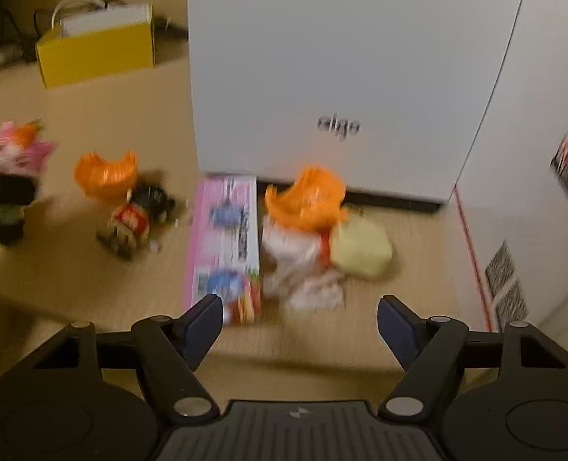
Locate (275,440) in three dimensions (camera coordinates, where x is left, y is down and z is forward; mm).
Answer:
(1, 33, 50)

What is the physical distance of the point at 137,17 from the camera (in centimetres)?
48.0

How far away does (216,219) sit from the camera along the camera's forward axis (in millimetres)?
266

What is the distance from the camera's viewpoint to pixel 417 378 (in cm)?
6.5

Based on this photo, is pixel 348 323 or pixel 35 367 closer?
pixel 35 367

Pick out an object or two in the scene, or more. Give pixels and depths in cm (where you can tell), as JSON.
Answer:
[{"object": "yellow box", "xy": [97, 51]}, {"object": "pink box", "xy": [225, 248], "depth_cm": 24.9}, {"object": "tall white box", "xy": [342, 35]}, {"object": "orange-haired toy", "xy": [304, 199]}]

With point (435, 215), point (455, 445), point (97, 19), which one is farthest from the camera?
point (97, 19)

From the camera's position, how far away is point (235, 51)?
0.218m

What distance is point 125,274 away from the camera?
0.251m

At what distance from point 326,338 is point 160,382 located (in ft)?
0.573

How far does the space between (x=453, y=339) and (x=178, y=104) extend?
1.376 ft

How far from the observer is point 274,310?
239mm

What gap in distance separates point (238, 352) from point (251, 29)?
0.673 feet

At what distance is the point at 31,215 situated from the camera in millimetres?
287

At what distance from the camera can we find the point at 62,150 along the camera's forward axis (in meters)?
0.355

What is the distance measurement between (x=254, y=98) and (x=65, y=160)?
9.53 inches

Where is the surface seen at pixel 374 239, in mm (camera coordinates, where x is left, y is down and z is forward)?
(-64, 7, 252)

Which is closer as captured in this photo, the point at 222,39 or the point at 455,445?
the point at 455,445
